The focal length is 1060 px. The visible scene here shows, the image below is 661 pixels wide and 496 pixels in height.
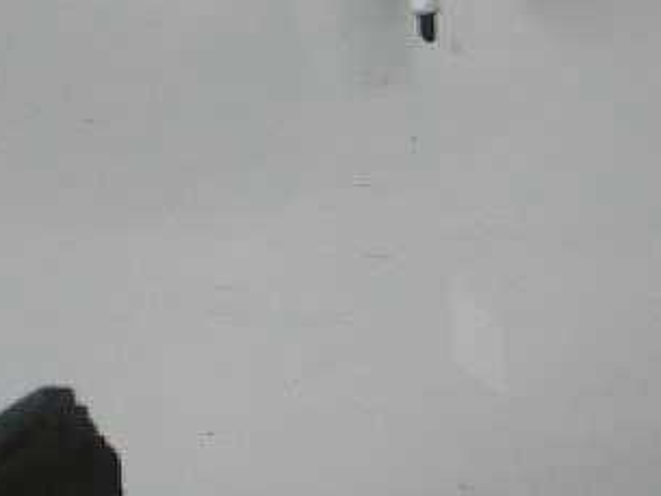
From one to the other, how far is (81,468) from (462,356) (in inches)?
10.24

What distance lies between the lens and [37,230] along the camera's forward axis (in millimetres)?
326

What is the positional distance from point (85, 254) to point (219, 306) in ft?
0.142

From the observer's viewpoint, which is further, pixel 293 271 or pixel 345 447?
pixel 345 447

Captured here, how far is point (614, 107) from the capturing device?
0.312 m

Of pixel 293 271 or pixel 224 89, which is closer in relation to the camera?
pixel 224 89

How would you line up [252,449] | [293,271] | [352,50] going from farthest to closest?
[252,449] > [293,271] > [352,50]

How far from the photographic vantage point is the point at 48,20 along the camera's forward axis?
11.65 inches

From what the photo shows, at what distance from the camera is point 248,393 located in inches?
14.07

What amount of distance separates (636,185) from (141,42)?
0.153 meters

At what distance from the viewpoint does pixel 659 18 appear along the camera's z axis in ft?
0.982

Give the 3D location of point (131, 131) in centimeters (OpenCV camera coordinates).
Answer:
(-5.7, -3.4, 31.2)

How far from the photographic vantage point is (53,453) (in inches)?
3.87

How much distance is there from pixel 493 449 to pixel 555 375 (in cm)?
3.7

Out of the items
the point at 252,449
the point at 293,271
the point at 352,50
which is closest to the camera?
the point at 352,50

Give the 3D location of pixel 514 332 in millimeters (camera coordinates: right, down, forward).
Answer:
(61, 28, 350)

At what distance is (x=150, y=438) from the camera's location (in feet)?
1.195

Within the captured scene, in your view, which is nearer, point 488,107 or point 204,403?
point 488,107

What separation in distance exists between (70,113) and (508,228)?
134 mm

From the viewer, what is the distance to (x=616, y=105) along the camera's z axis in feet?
1.023

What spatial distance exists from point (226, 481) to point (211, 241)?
0.311ft

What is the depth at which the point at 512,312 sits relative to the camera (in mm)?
346

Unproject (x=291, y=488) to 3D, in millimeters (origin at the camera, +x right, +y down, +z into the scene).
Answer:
(-13, 84, 379)
